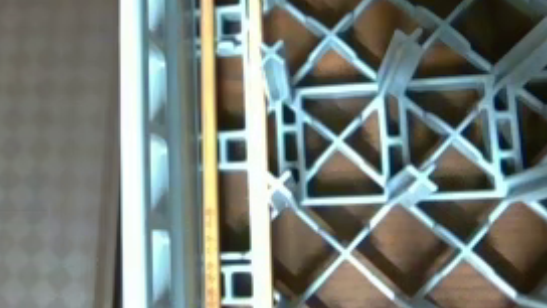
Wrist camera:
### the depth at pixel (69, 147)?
roughly 35.0 cm

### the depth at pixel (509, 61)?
roughly 32.1 cm

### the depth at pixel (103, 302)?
roughly 33.4 cm

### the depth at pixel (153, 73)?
roughly 26.8 cm

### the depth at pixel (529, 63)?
roughly 31.8 cm

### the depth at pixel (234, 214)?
roughly 33.0 cm

